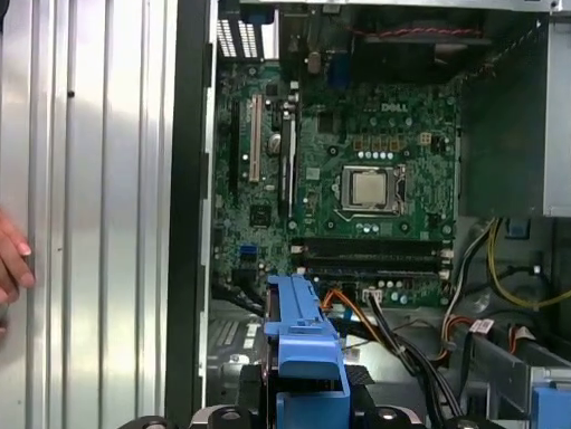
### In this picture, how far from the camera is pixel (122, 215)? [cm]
About 47.3 cm

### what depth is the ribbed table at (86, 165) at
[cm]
About 47.3 cm

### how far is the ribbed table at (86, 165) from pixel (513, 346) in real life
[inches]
About 18.0 in

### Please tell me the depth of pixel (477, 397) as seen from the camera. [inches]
About 15.6 in

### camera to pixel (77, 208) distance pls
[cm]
About 47.3 cm

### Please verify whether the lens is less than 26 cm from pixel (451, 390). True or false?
False

